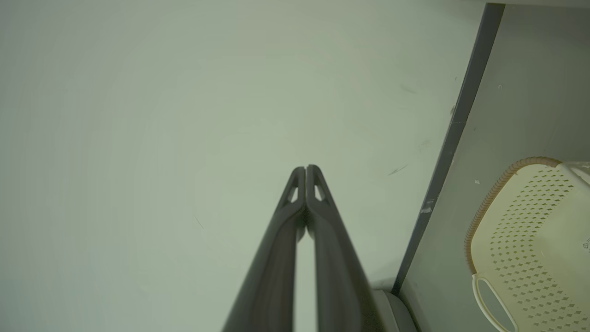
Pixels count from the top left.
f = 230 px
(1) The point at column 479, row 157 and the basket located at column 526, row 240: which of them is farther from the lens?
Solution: Probably the point at column 479, row 157.
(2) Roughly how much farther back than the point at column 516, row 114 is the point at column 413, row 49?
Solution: That's about 0.073 m.
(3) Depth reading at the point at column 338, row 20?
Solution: Roughly 0.438 m.
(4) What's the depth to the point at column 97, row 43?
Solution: Around 0.392 m.
